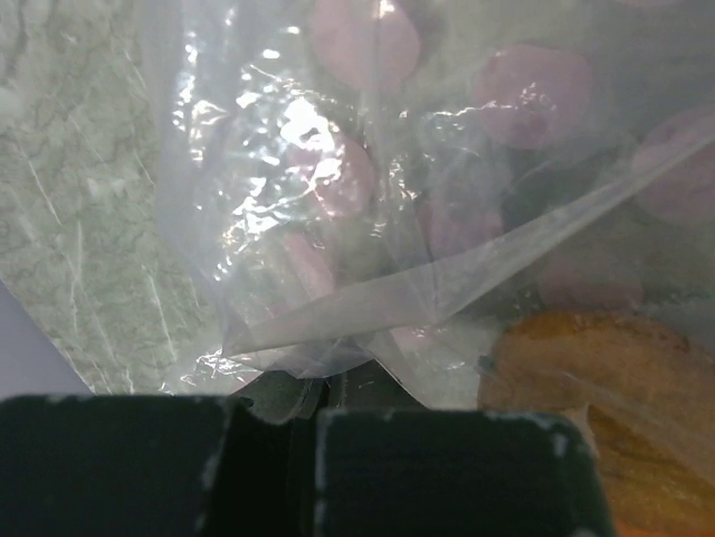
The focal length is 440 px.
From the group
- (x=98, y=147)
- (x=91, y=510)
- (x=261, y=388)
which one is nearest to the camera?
(x=91, y=510)

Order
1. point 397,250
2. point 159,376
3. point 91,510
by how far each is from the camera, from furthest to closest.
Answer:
point 159,376 → point 397,250 → point 91,510

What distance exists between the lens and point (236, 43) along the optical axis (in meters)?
0.129

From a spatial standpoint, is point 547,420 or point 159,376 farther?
point 159,376

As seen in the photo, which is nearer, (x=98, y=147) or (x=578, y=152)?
(x=578, y=152)

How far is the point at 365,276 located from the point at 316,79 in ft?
0.204

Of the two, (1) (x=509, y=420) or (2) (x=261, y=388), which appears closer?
(1) (x=509, y=420)

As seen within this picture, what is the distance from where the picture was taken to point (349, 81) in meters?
0.119

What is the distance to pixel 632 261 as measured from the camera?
117mm

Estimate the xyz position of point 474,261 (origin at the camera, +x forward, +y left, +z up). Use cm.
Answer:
(13.0, -3.5, 0.3)

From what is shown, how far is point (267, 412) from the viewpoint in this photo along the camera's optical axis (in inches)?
2.78

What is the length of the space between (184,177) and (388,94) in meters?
0.083

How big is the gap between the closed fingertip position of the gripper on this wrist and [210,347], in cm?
9.1

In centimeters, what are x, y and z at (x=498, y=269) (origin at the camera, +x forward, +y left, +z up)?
(12.9, -4.2, 0.1)

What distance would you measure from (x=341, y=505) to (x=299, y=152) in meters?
0.121

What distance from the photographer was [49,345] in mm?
286

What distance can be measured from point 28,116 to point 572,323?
21.1 centimetres

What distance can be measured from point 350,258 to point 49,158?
0.452 feet

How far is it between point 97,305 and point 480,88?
21.8cm

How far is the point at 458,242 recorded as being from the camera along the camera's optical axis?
12.9 cm

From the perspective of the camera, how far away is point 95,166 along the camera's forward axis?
6.80 inches

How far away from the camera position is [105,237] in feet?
0.642

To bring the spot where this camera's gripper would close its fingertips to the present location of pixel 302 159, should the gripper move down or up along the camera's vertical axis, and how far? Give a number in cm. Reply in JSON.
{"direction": "up", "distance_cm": 5.3}

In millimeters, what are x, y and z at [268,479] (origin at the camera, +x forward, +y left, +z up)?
(49, 10, -23)

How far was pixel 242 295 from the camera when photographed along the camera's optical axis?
0.177 m

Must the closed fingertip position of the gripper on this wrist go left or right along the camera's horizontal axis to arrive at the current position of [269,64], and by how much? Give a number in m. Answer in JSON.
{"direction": "left", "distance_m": 0.019}

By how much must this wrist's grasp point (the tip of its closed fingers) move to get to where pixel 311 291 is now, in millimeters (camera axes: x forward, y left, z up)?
(10, 10, 10)
